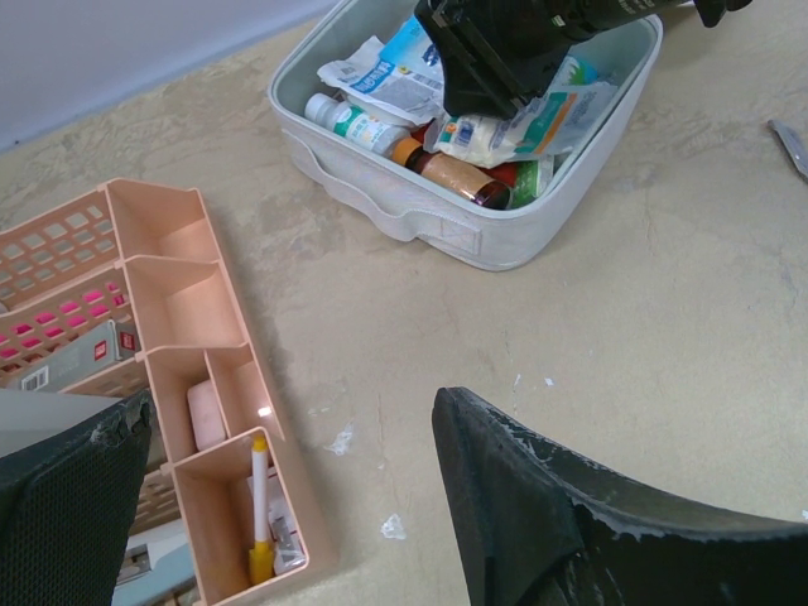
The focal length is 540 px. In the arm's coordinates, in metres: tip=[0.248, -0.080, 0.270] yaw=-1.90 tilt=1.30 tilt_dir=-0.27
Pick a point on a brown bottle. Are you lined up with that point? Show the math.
Brown bottle: pixel (437, 167)
Where the gripper would land, going straight down: (398, 509)
Gap right in the image ≈ 0.049 m
Gap up in the image ≈ 0.247 m
Image right, in the arm's axes = (cos(yaw), sin(yaw)) = (cos(-1.90), sin(-1.90)) = (-0.323, -0.946)
Image up, in the arm's axes = (-sin(yaw), cos(yaw)) = (0.946, -0.323)
Move = gap right · image right + gap up · image up = 0.049 · (-0.323, -0.946) + 0.247 · (0.946, -0.323) = (0.218, -0.126) m
Target = tip + move = (0.248, -0.080) + (0.218, -0.126) = (0.466, -0.206) m
Distance to move = √(0.218² + (-0.126)²) = 0.252 m
Lined up (within 0.02 m)? 0.252 ≥ 0.02, so no
